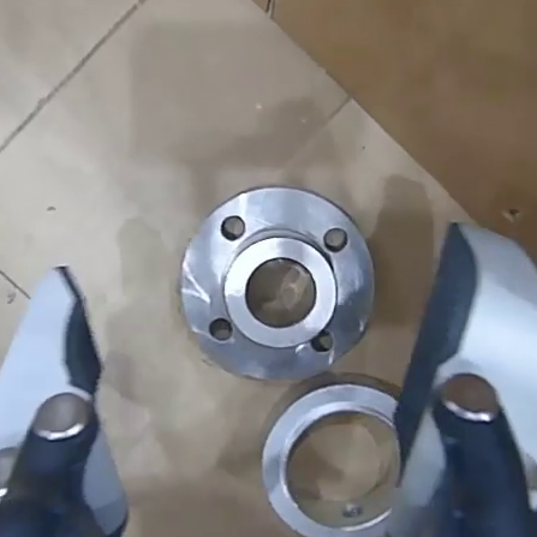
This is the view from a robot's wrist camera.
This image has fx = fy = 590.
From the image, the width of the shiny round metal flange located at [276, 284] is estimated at 0.06 metres.
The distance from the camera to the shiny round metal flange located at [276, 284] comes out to 0.18 metres.
